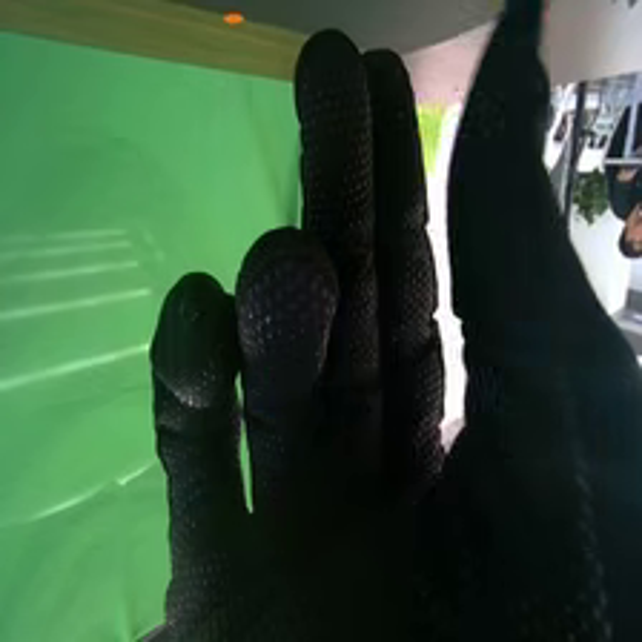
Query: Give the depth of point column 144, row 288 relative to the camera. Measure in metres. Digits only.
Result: 1.016
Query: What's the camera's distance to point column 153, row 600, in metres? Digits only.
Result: 1.208
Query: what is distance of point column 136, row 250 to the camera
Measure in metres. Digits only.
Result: 0.989
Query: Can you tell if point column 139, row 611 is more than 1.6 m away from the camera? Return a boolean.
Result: False
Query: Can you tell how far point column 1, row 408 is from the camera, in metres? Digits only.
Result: 0.885
